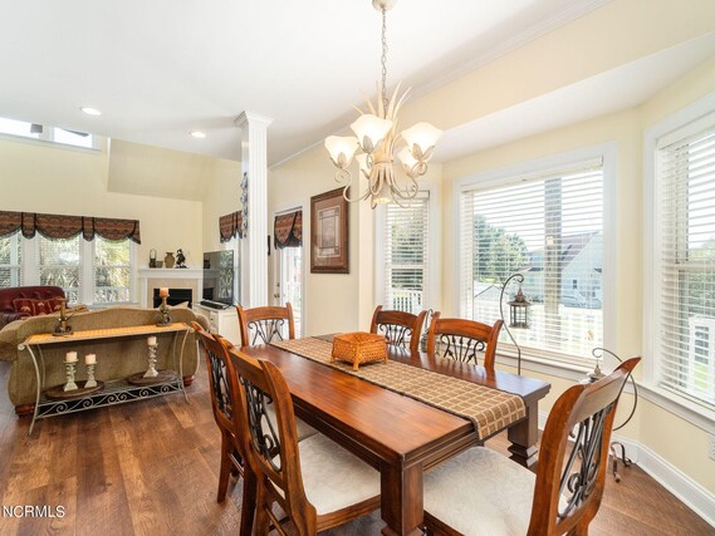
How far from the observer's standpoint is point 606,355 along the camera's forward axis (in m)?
2.55

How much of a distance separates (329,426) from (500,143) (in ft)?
8.97

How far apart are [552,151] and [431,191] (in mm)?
1103

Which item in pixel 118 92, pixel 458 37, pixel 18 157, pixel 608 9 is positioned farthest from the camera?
pixel 18 157

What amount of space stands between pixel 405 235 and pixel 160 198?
6.00 m

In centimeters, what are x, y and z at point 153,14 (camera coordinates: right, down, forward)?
(-115, -143, 205)

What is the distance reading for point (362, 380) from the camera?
165cm

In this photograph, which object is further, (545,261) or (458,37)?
(545,261)

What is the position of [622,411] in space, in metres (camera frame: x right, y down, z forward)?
(1.78, 0.96, 2.49)

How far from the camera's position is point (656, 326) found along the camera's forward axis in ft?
7.58

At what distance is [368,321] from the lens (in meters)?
3.65

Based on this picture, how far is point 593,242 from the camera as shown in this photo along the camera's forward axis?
2.66 meters

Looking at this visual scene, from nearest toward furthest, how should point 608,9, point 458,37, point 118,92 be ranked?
point 608,9 < point 458,37 < point 118,92

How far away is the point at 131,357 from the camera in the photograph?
3.51 metres

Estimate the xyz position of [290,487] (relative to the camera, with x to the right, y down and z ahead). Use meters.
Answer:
(-0.21, 0.70, 1.16)

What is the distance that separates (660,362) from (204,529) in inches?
109

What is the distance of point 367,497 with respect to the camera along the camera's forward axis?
1.32m

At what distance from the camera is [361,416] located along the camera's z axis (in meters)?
1.28

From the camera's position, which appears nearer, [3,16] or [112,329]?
[3,16]

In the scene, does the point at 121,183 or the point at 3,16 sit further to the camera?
the point at 121,183

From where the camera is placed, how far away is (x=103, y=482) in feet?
7.11

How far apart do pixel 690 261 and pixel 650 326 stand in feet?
1.53

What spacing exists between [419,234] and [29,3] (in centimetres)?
315
